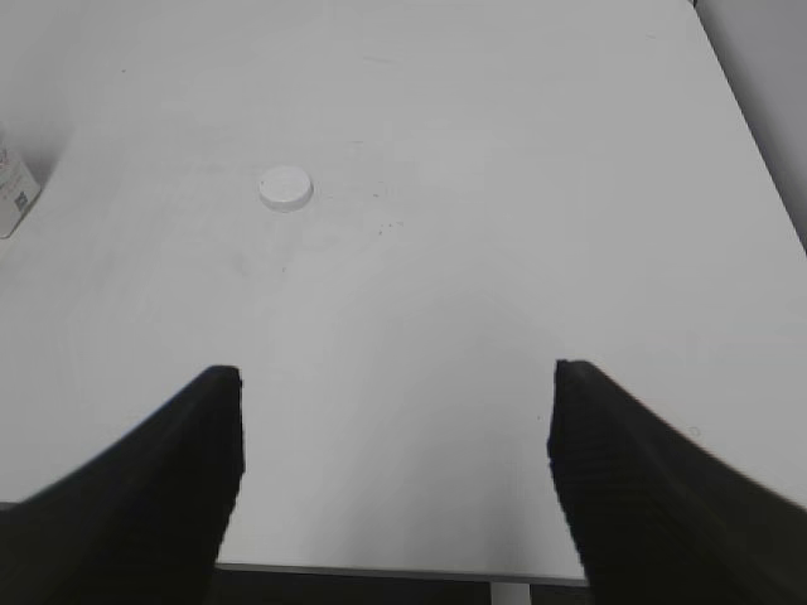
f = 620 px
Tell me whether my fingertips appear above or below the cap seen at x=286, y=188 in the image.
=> below
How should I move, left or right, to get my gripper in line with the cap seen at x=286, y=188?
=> left
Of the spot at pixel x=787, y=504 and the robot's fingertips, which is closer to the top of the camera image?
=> the robot's fingertips
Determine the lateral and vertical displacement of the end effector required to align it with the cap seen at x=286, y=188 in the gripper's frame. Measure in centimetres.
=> left by 8.0, down by 5.9
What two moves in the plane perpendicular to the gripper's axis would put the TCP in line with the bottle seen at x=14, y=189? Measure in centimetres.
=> left by 26.6, down by 5.1
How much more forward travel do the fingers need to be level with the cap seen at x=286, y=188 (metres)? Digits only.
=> 0.362
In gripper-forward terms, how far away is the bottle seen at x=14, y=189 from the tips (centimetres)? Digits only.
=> 33.4
